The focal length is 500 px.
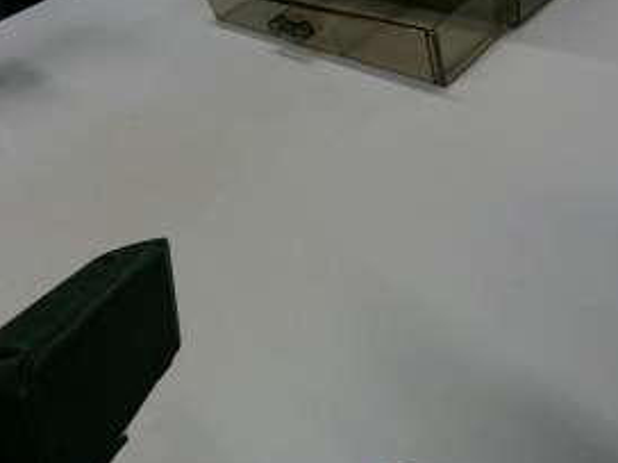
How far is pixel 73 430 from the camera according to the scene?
66mm

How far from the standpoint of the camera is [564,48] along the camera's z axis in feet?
0.763

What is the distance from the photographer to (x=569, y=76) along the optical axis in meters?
0.217

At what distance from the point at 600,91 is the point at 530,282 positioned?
0.359 feet

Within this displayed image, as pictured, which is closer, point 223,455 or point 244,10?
point 223,455

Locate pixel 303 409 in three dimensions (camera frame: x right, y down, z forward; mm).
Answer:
(-1, 54, 152)

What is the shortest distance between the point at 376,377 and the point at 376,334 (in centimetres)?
1.5

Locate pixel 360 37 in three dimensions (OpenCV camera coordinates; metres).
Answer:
(0.028, -0.105, 0.264)

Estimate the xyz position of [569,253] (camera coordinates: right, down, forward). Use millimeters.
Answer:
(87, 7, 156)

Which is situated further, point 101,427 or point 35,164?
point 35,164

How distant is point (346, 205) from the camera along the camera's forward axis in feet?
0.676

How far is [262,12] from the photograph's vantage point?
32.9 centimetres

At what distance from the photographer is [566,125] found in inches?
7.72

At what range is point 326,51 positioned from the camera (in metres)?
0.304

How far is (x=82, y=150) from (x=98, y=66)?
123 mm

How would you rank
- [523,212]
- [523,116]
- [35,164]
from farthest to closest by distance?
[35,164]
[523,116]
[523,212]

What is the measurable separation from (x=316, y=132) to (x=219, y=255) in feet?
0.268

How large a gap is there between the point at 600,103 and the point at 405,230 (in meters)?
0.106

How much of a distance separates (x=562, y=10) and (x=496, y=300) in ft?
0.641

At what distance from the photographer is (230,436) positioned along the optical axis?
0.507ft

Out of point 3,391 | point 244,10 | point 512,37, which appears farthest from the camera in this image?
point 244,10

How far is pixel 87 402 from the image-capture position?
0.225 feet

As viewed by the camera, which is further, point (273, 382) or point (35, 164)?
point (35, 164)
